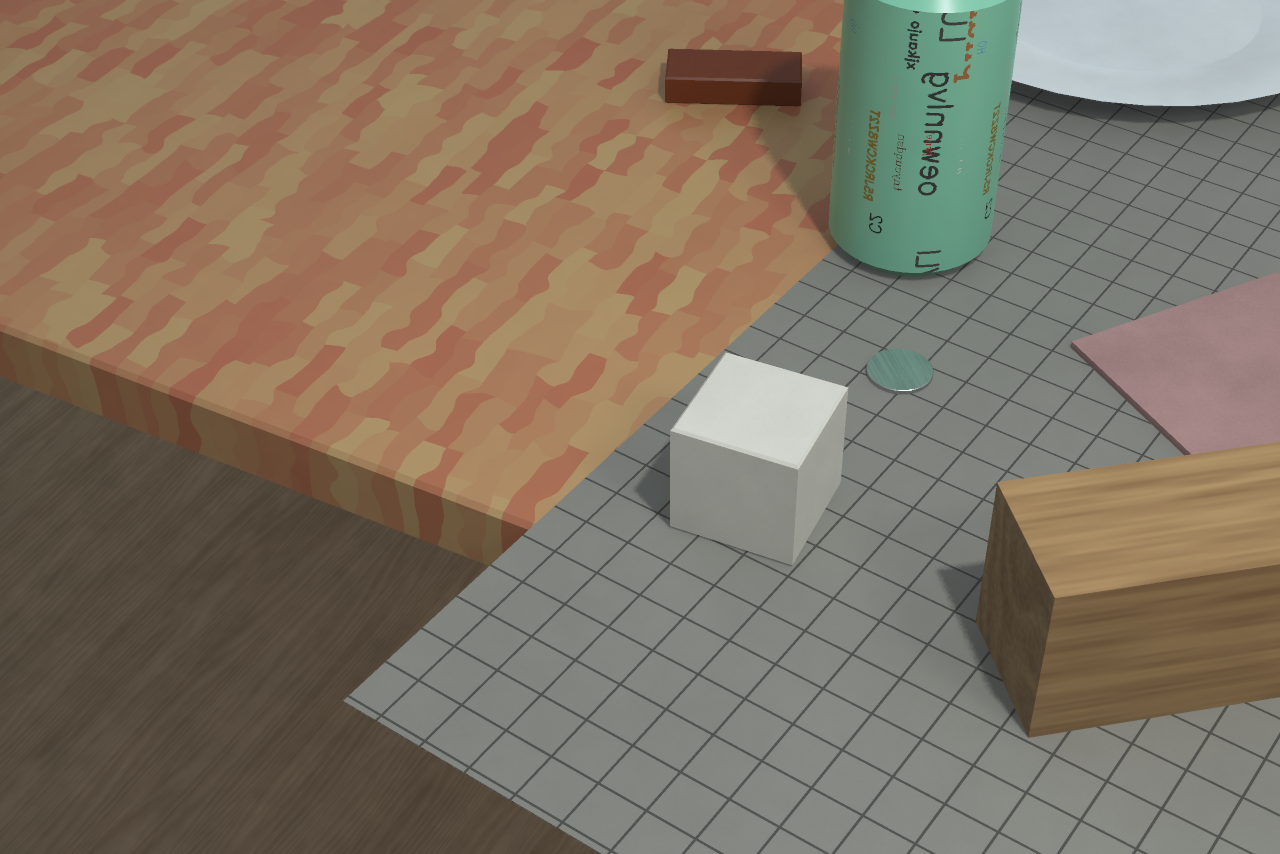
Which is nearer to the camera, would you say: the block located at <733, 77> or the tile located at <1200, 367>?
The tile is closest.
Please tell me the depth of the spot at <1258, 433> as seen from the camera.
It's roughly 68.5 centimetres from the lens.
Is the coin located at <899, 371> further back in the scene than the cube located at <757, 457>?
Yes
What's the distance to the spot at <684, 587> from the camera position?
Around 63.4 centimetres.
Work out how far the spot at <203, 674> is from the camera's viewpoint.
The depth is 177.6 centimetres.
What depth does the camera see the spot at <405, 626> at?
182.0 centimetres from the camera.
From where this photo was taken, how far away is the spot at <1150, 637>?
Somewhere near 56.5 centimetres.
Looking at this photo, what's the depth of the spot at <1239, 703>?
Maybe 59.4 centimetres.
